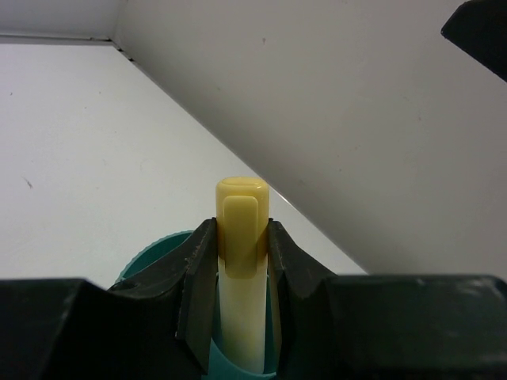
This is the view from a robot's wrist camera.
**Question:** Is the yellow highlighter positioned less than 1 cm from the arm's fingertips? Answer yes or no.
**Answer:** No.

